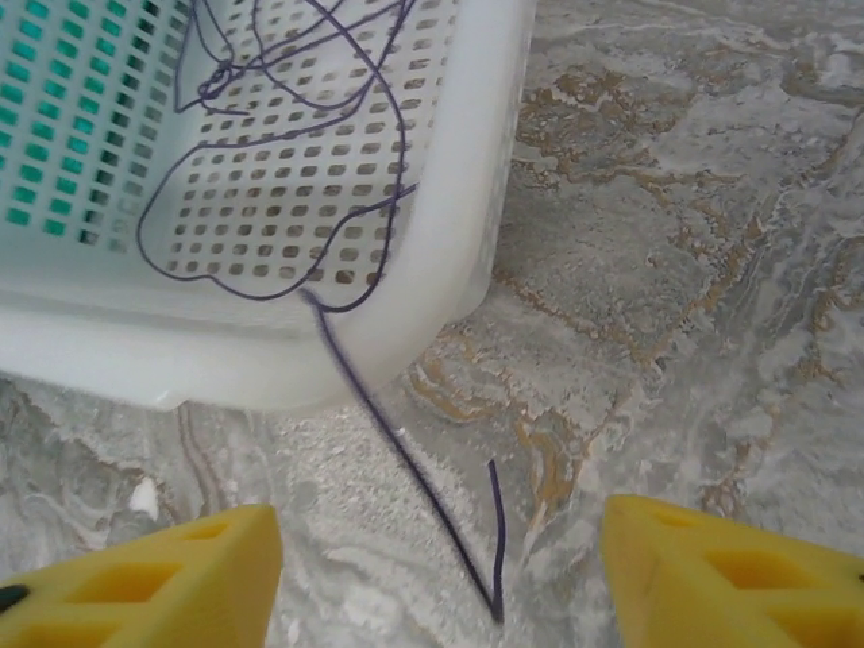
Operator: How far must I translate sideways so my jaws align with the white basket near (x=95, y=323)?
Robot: left 3.2 inches
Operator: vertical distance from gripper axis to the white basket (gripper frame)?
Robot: up 0.7 inches
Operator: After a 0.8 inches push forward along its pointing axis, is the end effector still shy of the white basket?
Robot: yes
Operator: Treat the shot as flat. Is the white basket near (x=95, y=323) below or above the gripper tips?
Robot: above
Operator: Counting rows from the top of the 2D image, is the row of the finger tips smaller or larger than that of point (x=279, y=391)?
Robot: larger
